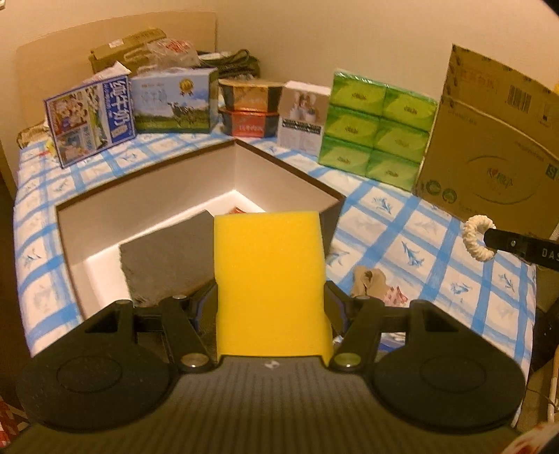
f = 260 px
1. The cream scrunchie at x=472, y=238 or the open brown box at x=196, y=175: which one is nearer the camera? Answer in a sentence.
The cream scrunchie is in front.
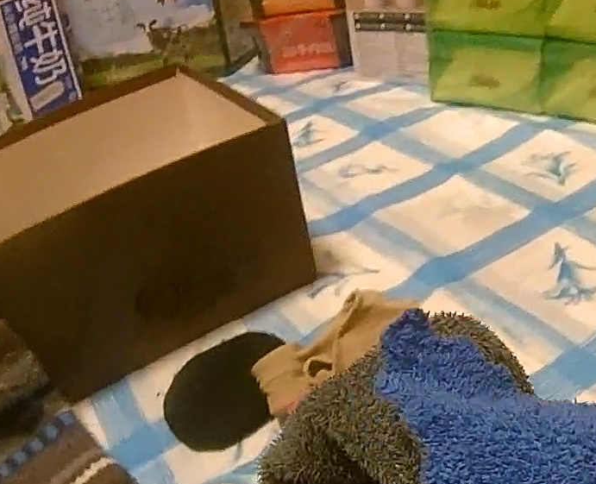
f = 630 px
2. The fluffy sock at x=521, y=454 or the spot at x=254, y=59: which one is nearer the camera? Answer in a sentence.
The fluffy sock at x=521, y=454 is in front.
